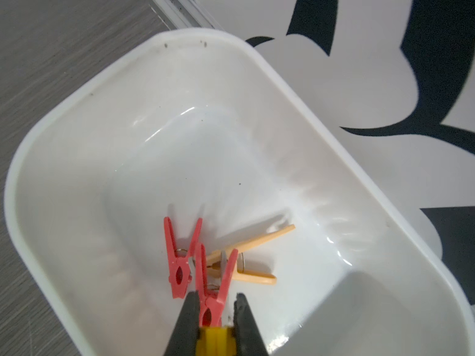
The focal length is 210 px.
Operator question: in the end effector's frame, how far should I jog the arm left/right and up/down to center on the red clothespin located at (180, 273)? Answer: 3.4 cm left, 3.7 cm down
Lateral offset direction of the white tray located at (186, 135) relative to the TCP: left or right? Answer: left
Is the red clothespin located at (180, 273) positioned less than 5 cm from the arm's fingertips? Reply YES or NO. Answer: NO
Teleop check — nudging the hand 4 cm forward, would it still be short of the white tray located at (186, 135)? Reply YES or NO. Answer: YES
